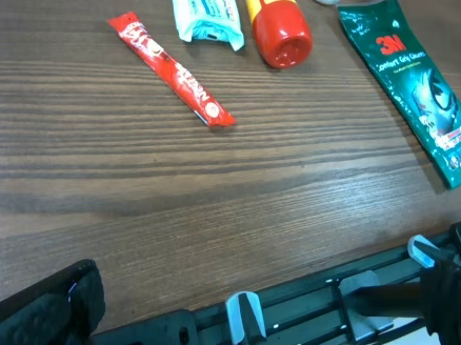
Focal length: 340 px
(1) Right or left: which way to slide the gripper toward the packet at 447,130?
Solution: right
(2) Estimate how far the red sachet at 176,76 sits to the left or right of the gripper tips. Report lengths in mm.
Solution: 88 millimeters left
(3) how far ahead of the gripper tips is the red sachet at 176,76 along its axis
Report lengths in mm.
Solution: 259 millimeters
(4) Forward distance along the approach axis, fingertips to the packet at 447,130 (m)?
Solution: 0.357 meters
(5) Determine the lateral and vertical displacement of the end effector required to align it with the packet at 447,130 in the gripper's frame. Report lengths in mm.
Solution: 243 millimeters right; 98 millimeters down
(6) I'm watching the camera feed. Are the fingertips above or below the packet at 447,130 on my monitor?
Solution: below
